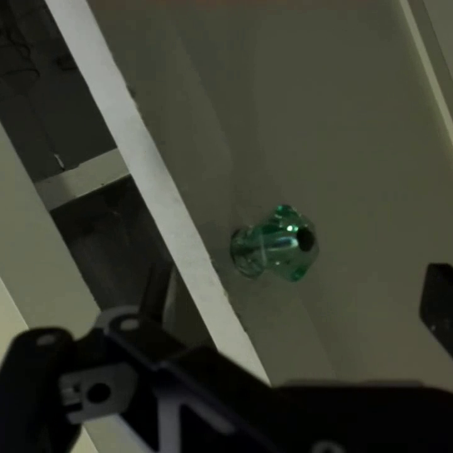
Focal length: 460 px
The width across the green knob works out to 3.4 centimeters.
